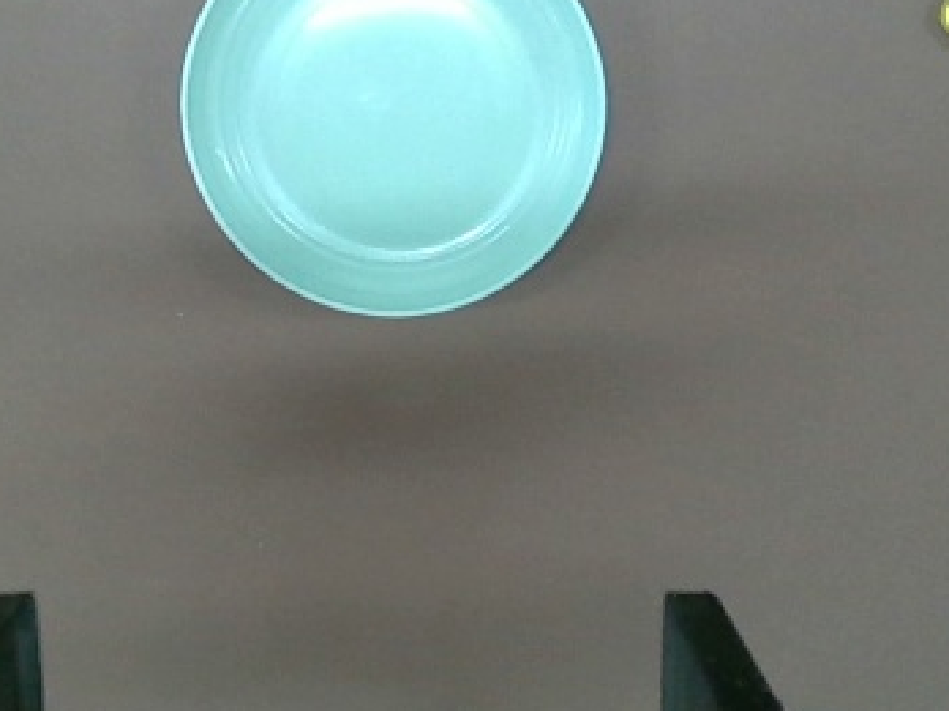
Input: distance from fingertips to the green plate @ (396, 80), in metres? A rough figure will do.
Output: 0.37 metres.
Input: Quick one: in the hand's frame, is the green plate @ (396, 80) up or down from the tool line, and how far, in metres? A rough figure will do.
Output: 0.10 metres up.
